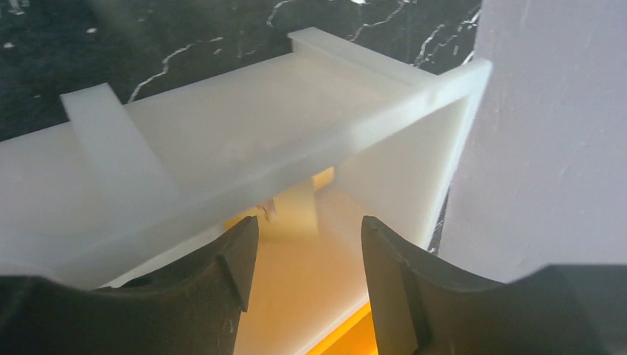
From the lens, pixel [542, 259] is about 37 cm away.
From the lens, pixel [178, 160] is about 10 cm away.
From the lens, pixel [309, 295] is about 18 cm away.
